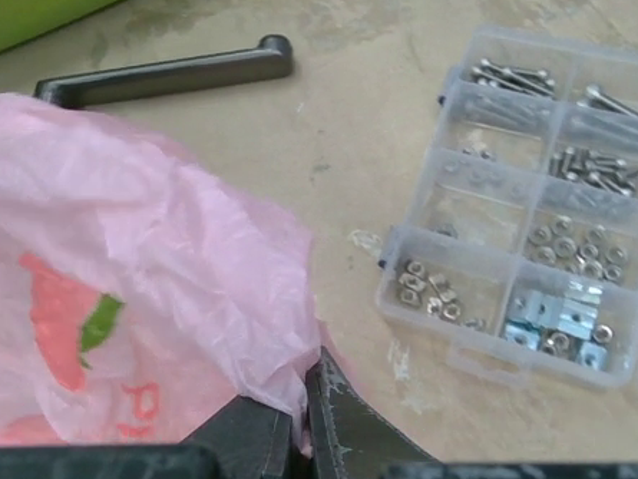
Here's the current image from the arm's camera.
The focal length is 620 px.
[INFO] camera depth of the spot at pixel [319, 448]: 83 millimetres
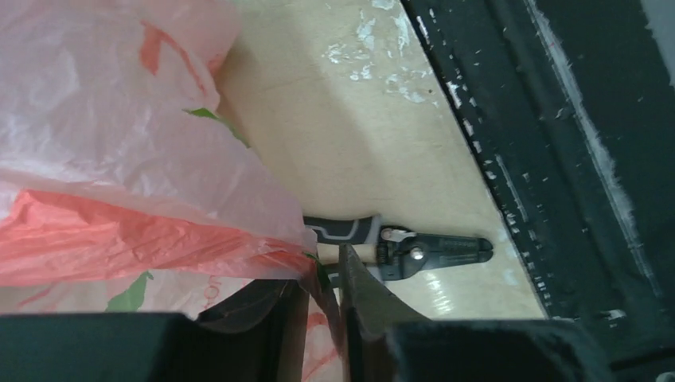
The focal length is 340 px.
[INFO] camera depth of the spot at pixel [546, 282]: 226 millimetres
